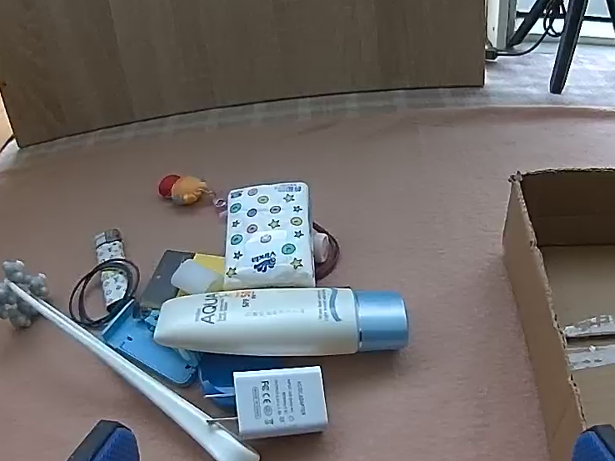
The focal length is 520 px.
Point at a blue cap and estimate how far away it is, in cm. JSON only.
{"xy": [381, 310], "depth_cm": 29.2}
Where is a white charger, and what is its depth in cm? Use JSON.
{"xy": [274, 400], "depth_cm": 26.0}
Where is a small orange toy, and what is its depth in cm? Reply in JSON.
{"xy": [182, 190], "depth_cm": 40.0}
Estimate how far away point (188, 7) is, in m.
0.446
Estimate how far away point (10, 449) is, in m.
0.270
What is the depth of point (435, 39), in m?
0.479
